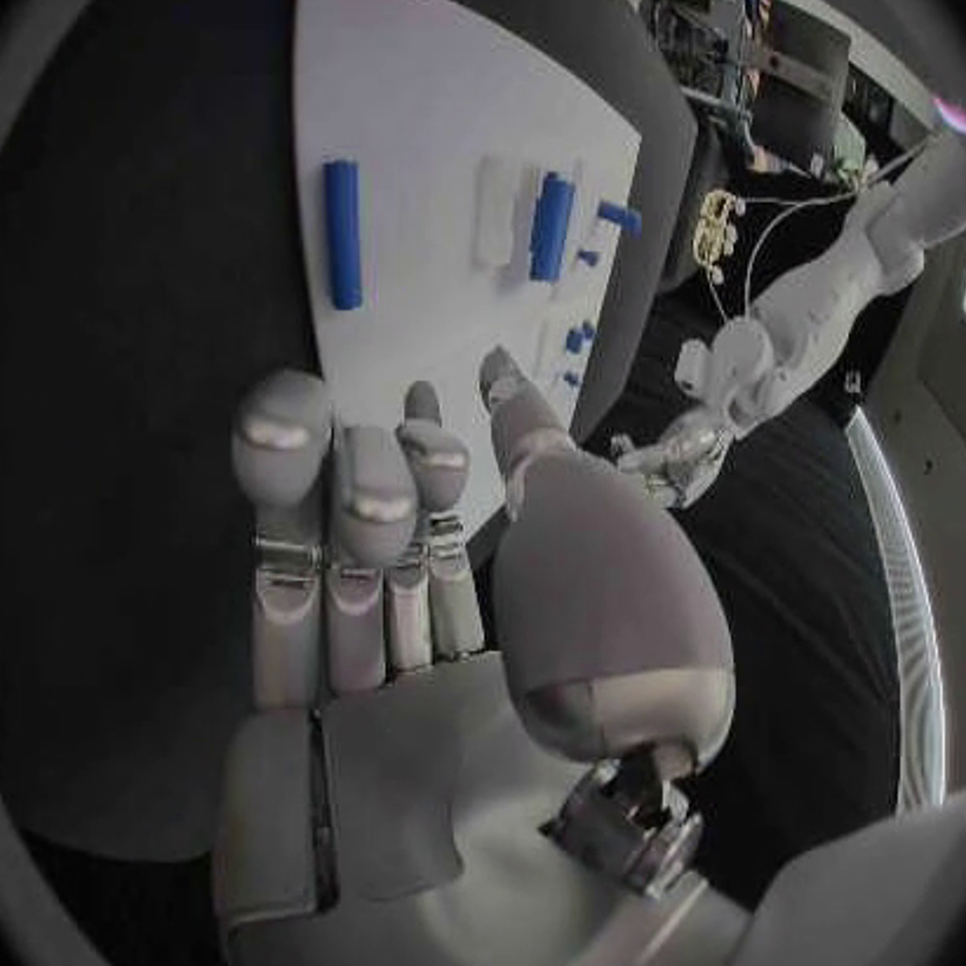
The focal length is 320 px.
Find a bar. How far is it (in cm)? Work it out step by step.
Location: (341, 233)
Edges: (340, 160), (344, 308)
Apparent size = sqrt((344 - 340)^2 + (308 - 160)^2) = 148 px
Physical size: about 5.0 cm
Distance from the camera = focal length * physical size / apparent size = 320 * 5.0 / 148 = 10.8 cm
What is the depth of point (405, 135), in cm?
11.1
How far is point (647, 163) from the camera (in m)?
0.315
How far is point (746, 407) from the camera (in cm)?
31.0
